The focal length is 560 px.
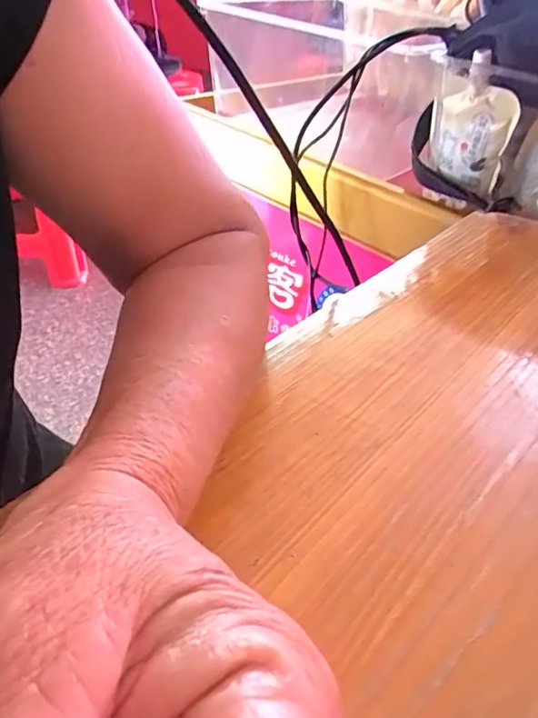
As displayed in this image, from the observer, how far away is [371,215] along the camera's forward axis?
60.3cm

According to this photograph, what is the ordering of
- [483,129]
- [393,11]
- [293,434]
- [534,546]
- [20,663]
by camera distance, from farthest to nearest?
1. [393,11]
2. [483,129]
3. [293,434]
4. [534,546]
5. [20,663]

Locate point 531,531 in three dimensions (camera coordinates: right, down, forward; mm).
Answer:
(104, 68, 221)

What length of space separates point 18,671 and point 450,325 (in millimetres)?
308

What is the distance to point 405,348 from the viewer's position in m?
0.314

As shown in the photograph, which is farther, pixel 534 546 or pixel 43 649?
pixel 534 546

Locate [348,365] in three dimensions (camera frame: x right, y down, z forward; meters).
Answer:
(0.043, 0.004, 0.304)

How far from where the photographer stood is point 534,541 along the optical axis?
8.53 inches

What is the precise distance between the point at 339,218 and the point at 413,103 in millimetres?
138

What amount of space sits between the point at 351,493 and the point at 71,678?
0.533 feet

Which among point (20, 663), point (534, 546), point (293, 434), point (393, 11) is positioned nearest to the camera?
point (20, 663)

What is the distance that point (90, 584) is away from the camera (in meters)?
0.093

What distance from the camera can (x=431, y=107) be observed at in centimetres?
56.2

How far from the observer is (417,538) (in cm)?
21.3

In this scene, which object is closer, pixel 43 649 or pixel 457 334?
pixel 43 649

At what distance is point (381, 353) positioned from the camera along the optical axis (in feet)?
1.016

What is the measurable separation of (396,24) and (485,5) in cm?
37.9

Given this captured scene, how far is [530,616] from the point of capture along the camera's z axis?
0.192 meters

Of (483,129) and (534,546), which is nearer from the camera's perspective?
(534,546)

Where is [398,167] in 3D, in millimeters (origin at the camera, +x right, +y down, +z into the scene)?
(141, -208, 606)

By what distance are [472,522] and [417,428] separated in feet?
0.168

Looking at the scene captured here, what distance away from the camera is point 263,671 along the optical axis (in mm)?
88

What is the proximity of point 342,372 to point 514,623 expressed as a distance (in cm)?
14.4
